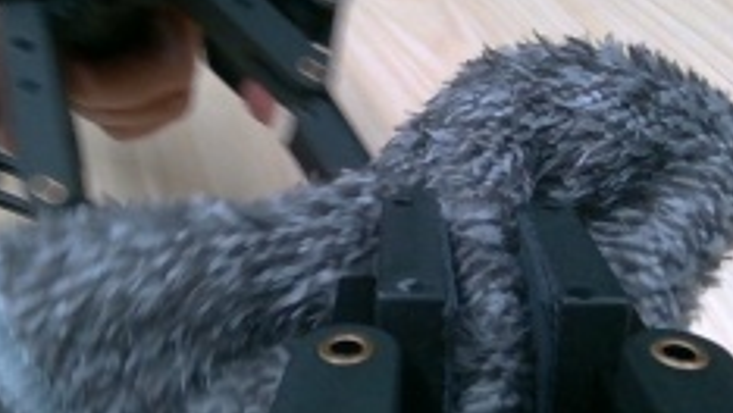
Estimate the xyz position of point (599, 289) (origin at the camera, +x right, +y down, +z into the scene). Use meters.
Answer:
(0.024, 0.009, 0.069)

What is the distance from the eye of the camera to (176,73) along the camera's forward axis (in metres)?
0.204

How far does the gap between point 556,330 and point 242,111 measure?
289mm

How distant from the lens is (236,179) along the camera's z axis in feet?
1.013

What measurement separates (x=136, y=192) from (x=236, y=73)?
139mm

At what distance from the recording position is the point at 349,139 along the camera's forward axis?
15.5 cm

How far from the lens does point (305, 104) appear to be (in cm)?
15.8

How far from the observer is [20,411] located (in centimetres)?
10.0

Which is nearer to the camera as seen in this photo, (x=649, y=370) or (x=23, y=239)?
(x=649, y=370)

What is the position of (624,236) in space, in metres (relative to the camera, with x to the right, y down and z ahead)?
(0.035, 0.004, 0.090)

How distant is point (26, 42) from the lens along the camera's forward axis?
153mm

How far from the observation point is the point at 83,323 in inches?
3.59

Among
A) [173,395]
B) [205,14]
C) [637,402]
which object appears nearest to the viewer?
[637,402]

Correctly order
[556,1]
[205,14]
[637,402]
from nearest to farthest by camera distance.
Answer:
[637,402]
[205,14]
[556,1]

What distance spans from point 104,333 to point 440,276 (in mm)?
44

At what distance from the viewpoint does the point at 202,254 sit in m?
0.090

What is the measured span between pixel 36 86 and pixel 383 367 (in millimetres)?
119

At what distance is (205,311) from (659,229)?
2.38 inches

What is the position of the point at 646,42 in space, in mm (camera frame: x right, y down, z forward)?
(148, -87, 350)

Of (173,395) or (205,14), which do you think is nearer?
(173,395)

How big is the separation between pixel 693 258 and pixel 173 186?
256mm

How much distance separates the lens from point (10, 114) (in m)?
0.146

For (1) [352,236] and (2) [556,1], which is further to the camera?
(2) [556,1]
